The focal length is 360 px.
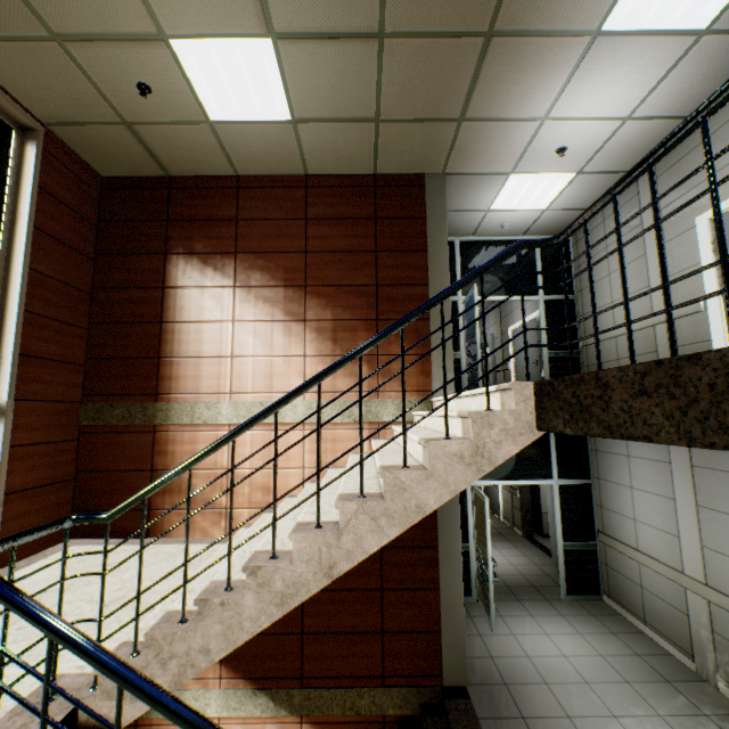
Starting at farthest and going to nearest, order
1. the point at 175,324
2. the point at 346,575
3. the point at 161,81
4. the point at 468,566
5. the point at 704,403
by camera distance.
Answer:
the point at 468,566
the point at 175,324
the point at 346,575
the point at 161,81
the point at 704,403

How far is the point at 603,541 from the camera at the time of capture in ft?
20.9

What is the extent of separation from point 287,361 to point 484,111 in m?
3.89

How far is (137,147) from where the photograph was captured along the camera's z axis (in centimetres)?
476

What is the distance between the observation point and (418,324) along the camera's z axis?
200 inches

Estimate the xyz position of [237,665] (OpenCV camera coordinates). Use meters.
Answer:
(-1.57, 3.73, 4.51)

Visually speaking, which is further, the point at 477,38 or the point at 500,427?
the point at 477,38

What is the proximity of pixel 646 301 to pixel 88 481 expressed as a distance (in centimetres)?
821

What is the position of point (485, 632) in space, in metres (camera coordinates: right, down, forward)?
(1.84, 4.06, 5.52)

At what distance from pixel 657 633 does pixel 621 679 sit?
50.1 inches

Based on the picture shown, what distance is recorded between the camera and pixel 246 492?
4.78 meters

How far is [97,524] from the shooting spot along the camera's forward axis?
4727 millimetres

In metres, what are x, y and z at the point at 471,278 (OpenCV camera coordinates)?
(0.71, -0.57, 2.43)

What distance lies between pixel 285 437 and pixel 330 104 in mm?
4057

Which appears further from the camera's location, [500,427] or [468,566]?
[468,566]

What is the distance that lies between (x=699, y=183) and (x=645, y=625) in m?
6.24

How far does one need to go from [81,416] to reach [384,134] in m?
5.41

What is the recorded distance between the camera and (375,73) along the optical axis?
3.76 metres

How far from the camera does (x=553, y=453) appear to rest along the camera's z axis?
6.76m

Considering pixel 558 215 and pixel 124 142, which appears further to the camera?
pixel 558 215

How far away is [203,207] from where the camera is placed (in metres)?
5.30

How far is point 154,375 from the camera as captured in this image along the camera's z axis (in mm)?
4980

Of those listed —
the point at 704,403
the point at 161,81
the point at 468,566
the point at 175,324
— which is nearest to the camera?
the point at 704,403
